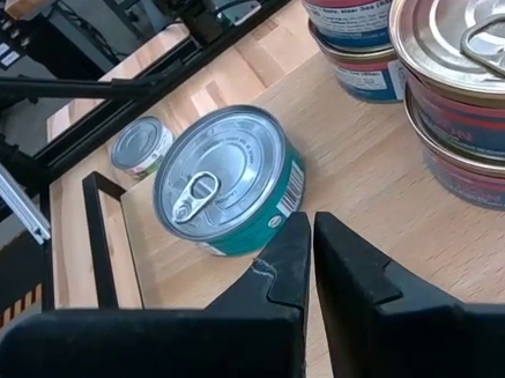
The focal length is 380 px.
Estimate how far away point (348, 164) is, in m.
0.21
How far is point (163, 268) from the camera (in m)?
0.23
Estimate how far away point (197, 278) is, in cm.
21.9
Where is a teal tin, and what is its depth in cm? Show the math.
Pixel: (230, 179)
Edge pixels: (177, 235), (282, 130)
Size in the image = √((282 - 177)² + (235 - 130)²) = 148 px
Real size ≈ 8.1 cm
Distance from the camera = focal length × real size / size in the image = 380 × 8.1 / 148 = 20.8 cm
